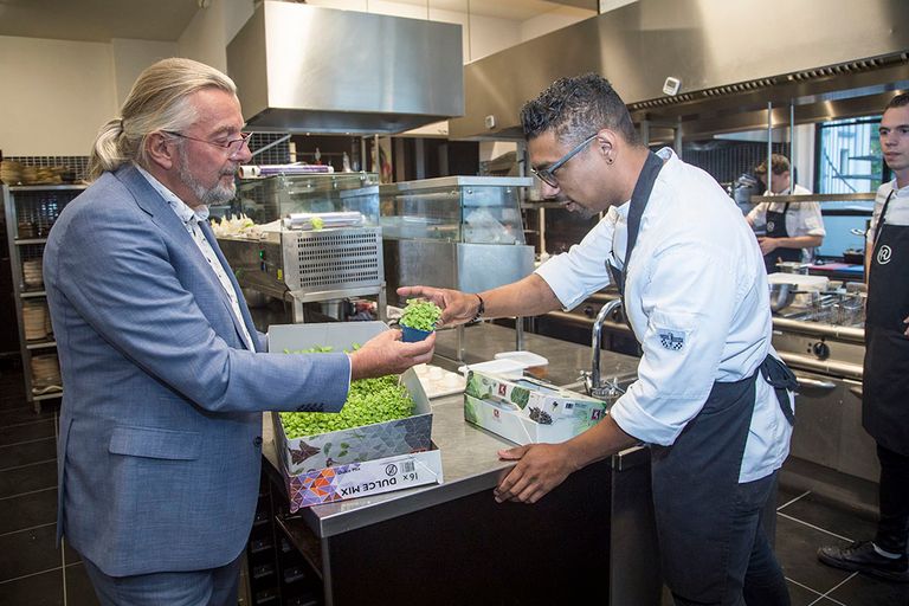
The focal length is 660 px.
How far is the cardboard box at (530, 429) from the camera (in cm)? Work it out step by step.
Opposite edges: (463, 404), (601, 418)
Physical span ~ 37.0 cm
Apparent span = sqrt((601 - 463)**2 + (418 - 404)**2) = 139 px
Depth = focal length * physical span / apparent span = 660 * 37.0 / 139 = 175.7 cm
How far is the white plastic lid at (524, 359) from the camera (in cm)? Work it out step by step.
Opposite edges: (499, 352), (547, 365)
Physical span ~ 18.4 cm
Apparent span = sqrt((547 - 499)**2 + (365 - 352)**2) = 50 px
Depth = focal length * physical span / apparent span = 660 * 18.4 / 50 = 242.9 cm
